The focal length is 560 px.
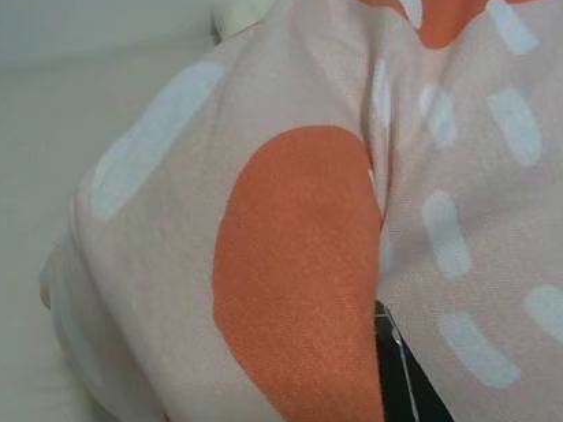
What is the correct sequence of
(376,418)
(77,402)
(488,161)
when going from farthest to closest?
(77,402) → (488,161) → (376,418)

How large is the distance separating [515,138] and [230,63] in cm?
6.1

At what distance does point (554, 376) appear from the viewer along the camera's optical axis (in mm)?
93

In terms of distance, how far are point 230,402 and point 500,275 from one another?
60mm

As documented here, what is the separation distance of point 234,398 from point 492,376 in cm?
4.9

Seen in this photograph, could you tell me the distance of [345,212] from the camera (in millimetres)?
93

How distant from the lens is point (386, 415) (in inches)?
2.78

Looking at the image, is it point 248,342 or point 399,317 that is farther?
point 399,317

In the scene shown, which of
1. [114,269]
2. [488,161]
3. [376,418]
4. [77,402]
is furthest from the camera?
[77,402]

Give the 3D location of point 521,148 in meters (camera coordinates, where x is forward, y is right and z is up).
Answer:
(0.114, 0.048, 0.012)

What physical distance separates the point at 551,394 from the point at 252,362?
0.175 feet

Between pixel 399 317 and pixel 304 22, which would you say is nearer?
pixel 399 317

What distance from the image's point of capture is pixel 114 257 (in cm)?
9.3

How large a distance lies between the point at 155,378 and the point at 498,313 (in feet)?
0.20

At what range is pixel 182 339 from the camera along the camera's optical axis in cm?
7.7

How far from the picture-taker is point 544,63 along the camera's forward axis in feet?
0.41

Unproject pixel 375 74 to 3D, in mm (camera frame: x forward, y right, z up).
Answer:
(119, 19, 28)

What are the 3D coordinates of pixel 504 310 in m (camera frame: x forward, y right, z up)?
(0.100, 0.040, -0.018)

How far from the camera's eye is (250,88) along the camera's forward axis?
112mm

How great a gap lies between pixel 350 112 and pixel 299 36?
0.98 inches

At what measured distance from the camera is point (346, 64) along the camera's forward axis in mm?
121

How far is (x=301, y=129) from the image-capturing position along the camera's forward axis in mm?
102

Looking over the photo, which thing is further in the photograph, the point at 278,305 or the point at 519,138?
the point at 519,138
